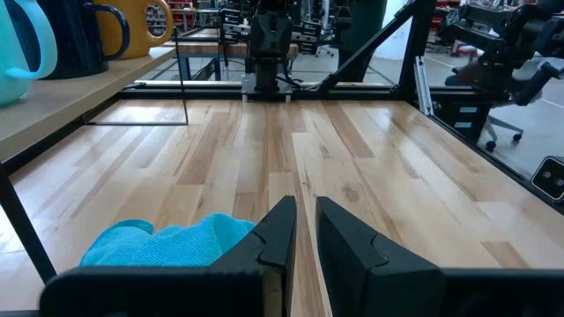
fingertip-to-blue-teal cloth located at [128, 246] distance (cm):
19.7
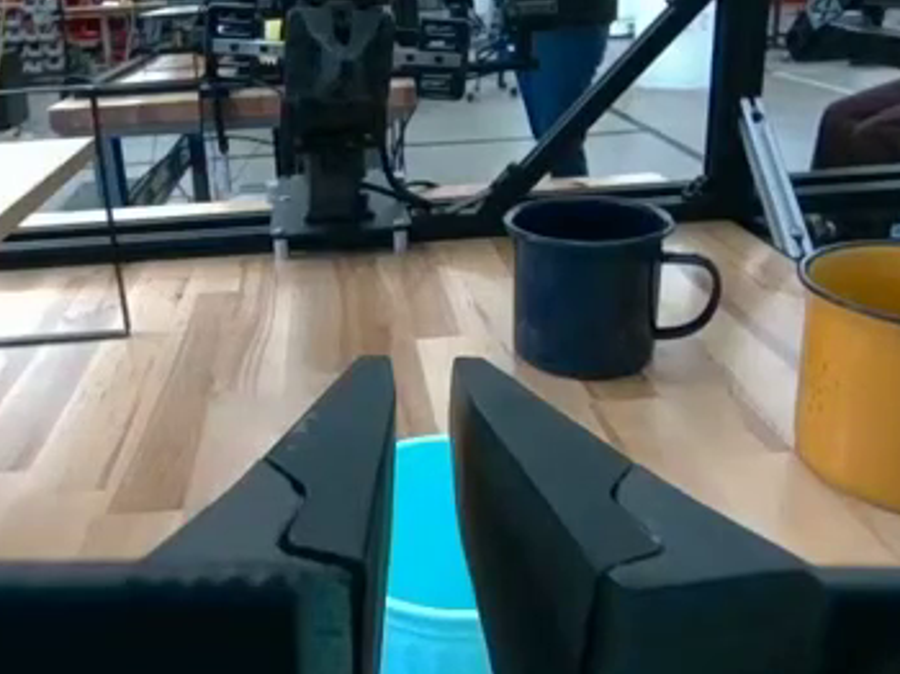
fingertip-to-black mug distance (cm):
39.0
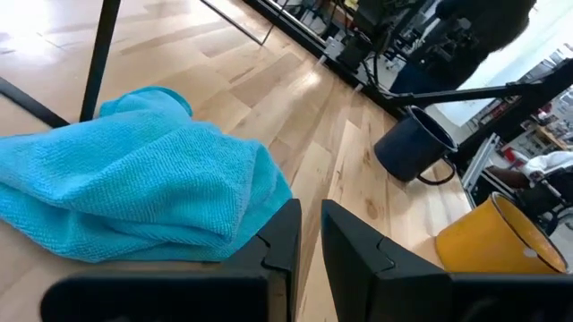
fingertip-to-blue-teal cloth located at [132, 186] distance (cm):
10.7
